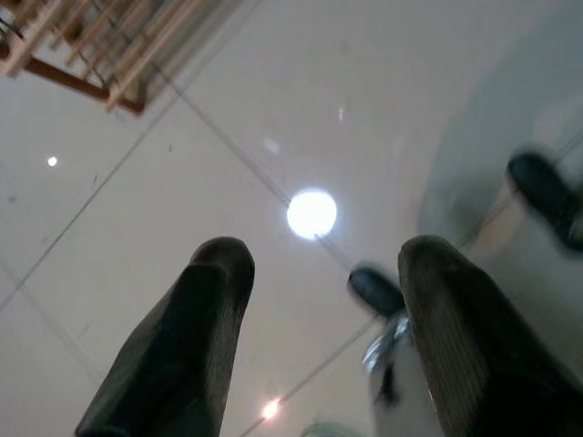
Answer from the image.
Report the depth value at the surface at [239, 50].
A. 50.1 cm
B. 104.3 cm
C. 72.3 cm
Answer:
C. 72.3 cm
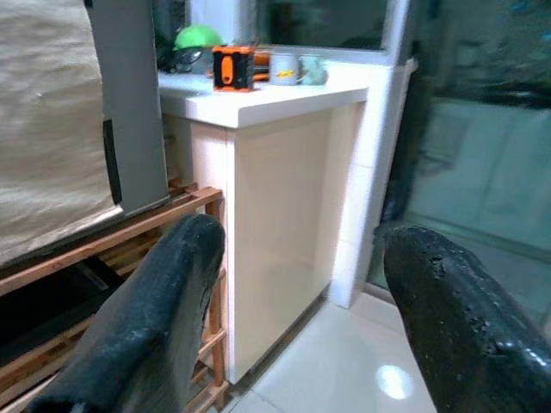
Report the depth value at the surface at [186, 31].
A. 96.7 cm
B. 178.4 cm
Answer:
A. 96.7 cm
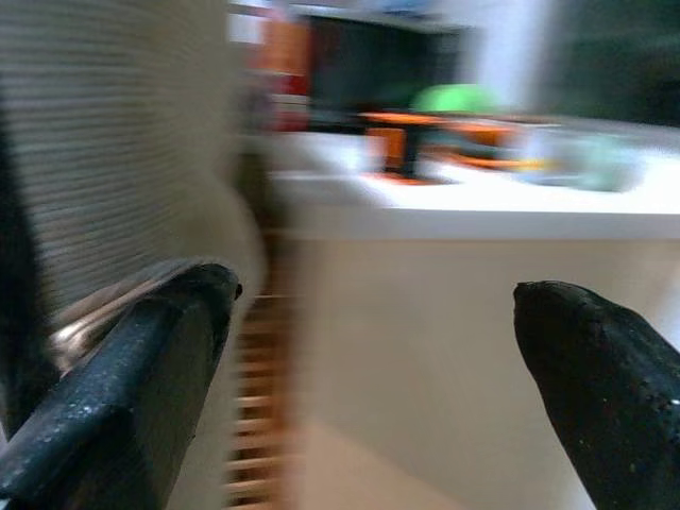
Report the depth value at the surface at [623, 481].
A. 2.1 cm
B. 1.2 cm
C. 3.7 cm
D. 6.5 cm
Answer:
D. 6.5 cm
